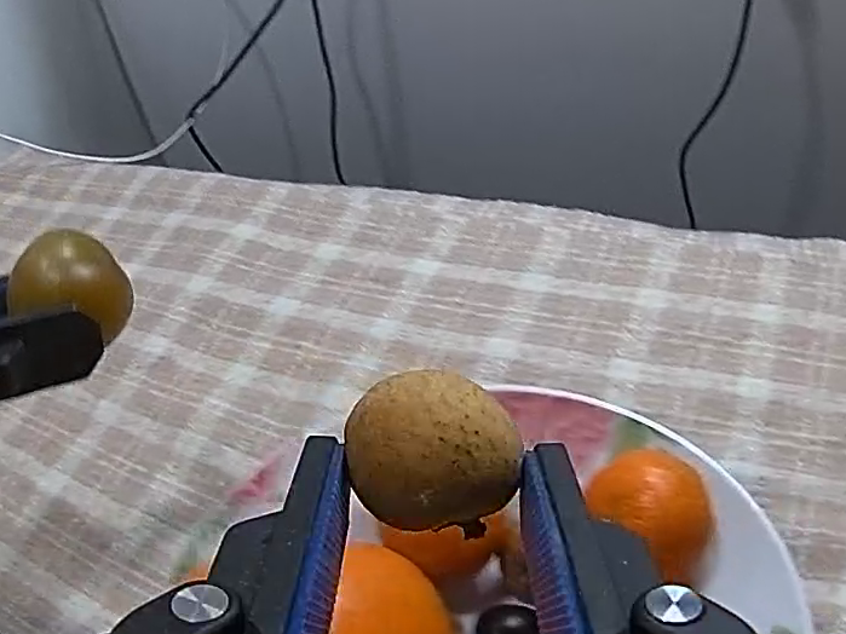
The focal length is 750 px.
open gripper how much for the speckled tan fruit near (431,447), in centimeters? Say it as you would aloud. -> Three centimetres
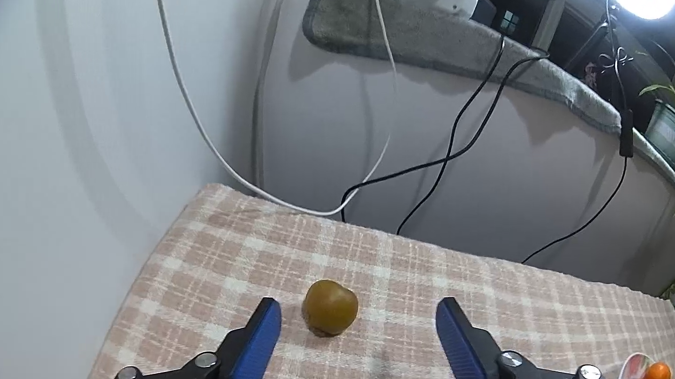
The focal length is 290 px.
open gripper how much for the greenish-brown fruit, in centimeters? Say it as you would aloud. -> Three centimetres
